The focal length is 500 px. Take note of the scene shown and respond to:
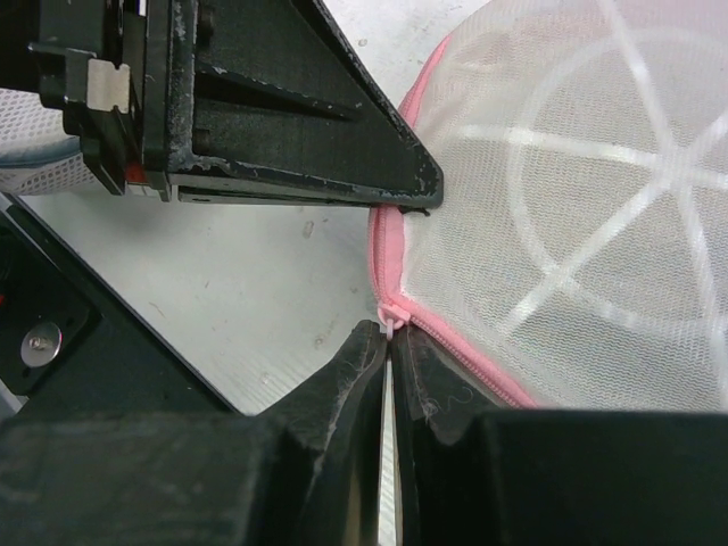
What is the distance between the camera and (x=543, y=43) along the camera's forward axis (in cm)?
15.4

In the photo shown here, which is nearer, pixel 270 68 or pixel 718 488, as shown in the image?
pixel 718 488

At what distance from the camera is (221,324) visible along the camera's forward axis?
309mm

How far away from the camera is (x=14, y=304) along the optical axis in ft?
1.147

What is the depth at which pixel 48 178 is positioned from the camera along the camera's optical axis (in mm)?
295

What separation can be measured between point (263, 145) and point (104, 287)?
0.265 meters

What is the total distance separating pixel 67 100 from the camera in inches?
3.68

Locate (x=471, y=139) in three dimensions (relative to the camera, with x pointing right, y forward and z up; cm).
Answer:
(3.4, 15.2, 4.2)

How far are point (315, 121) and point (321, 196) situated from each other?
0.021 metres

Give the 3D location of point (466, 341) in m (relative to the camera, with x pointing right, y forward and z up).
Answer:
(0.029, 0.139, -0.020)

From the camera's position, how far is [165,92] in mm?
110

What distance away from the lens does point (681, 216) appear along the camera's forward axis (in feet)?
0.438

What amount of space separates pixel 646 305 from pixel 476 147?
0.068 meters

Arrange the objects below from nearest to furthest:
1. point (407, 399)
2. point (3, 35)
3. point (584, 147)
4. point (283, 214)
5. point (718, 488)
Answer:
point (718, 488), point (407, 399), point (3, 35), point (584, 147), point (283, 214)

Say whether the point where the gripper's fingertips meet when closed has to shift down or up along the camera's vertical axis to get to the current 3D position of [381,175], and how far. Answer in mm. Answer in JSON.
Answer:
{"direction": "up", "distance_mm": 47}

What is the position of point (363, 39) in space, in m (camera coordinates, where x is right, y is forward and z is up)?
(0.000, 0.350, 0.166)

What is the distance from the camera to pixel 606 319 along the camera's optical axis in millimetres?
136

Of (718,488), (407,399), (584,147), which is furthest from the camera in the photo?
(584,147)

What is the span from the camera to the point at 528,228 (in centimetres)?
14.1

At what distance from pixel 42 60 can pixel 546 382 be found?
0.455ft

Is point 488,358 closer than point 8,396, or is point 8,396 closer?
point 488,358

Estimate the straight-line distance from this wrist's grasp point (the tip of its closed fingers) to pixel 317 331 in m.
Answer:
0.145

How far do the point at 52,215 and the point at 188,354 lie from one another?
168 millimetres

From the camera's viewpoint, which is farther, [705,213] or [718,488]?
[705,213]

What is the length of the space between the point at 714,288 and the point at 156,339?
0.300 meters

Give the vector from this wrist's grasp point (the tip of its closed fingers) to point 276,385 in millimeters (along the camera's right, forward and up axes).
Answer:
(-57, 137, -46)

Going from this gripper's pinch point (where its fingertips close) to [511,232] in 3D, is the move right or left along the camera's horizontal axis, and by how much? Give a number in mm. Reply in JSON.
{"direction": "right", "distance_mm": 36}
